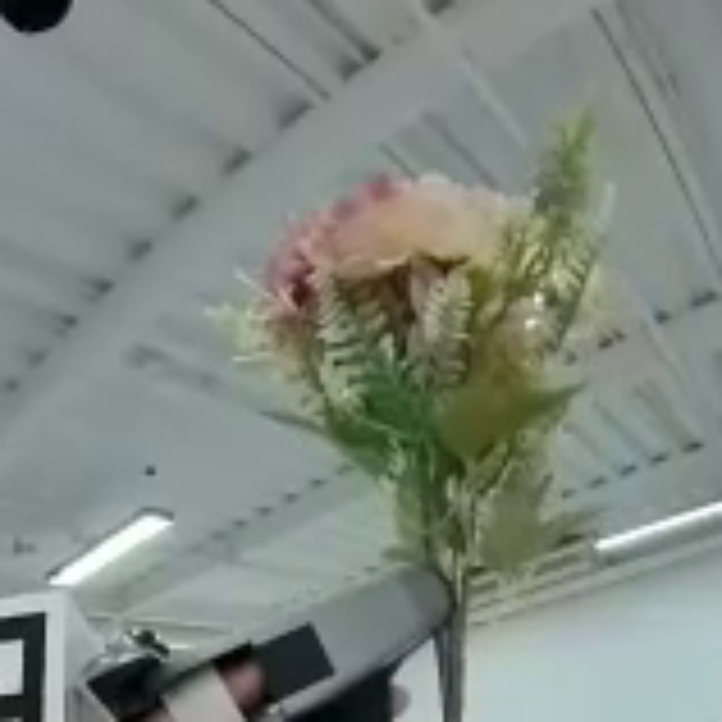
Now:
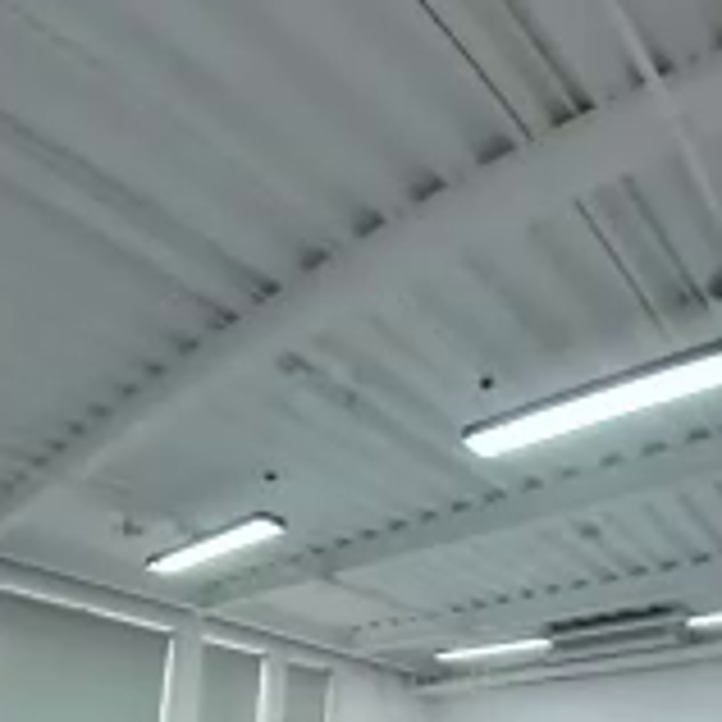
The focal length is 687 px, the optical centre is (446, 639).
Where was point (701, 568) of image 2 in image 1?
[598, 492]
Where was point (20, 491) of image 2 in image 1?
out of view
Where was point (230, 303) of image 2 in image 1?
[67, 308]
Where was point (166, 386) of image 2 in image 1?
[23, 401]
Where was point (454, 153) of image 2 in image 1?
[253, 122]
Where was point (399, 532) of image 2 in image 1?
[292, 504]
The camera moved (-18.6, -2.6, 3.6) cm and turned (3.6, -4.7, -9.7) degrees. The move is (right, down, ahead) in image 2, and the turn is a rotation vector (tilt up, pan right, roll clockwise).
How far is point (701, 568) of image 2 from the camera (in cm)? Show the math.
Match in image 1: (598, 492)
Lens distortion: too large to triangulate
Estimated depth ≈ 459.7 cm
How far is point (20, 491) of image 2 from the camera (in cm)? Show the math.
Match in image 1: out of view, so can't triangulate
Estimated depth ≈ 354.6 cm
